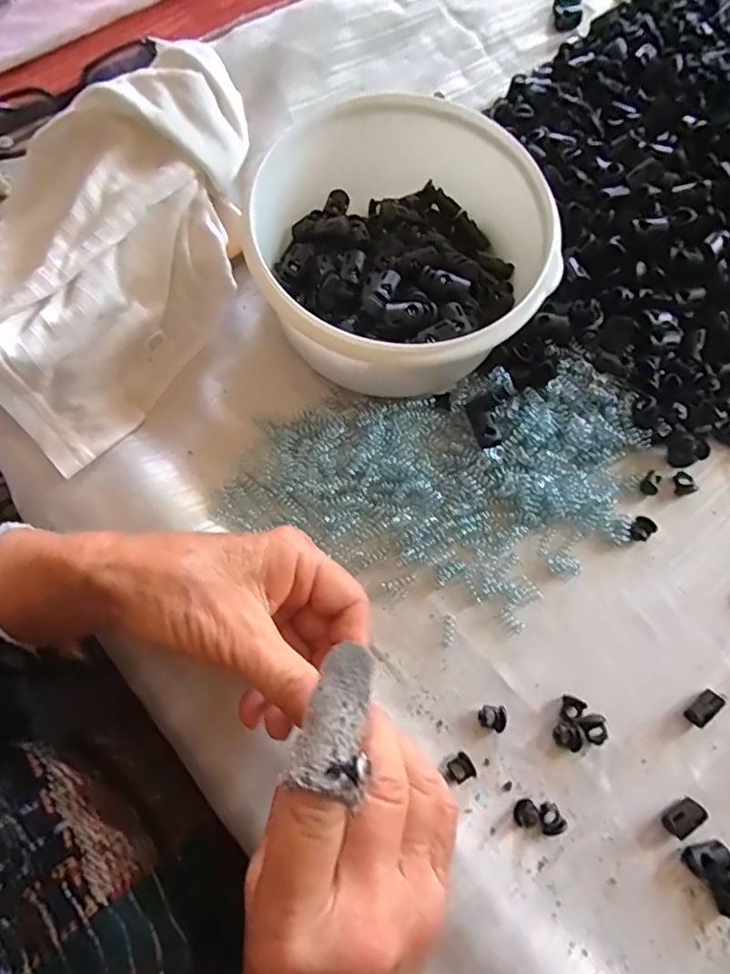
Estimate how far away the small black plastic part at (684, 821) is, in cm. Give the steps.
Edges: (667, 831), (699, 803)
Real size ≈ 2.2 cm
Apparent size = sqrt((699 - 667)^2 + (831 - 803)^2) = 43 px
Focal length ≈ 550 px
Distance from the camera = focal length * real size / apparent size = 550 * 2.2 / 43 = 28.1 cm
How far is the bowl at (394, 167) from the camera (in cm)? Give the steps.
Edges: (242, 245), (560, 245)
Real size ≈ 18.2 cm
Apparent size = 560 - 242 = 318 px
Distance from the camera = focal length * real size / apparent size = 550 * 18.2 / 318 = 31.5 cm
